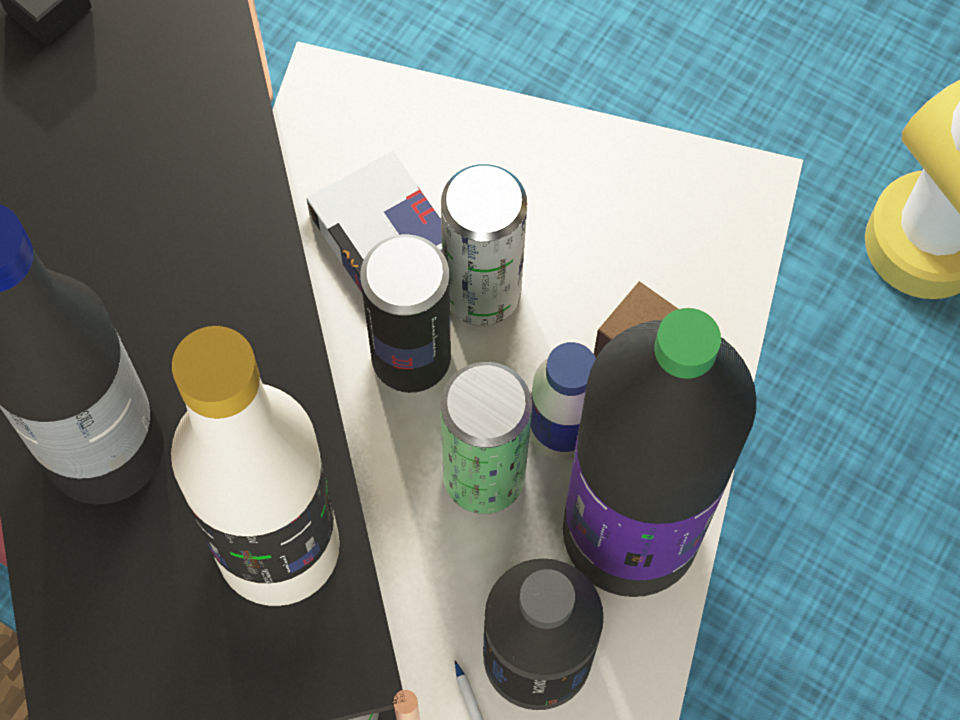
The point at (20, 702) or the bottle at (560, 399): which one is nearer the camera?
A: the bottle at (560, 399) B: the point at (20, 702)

A

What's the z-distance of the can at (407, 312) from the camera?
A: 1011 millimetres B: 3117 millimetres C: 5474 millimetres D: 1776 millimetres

A

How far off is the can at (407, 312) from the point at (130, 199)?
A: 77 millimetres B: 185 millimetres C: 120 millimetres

B

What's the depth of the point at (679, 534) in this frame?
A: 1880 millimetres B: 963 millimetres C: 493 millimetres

B

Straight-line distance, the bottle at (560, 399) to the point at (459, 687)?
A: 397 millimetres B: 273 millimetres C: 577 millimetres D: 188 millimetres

D

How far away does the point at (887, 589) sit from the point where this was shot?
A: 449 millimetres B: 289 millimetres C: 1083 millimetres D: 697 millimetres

C

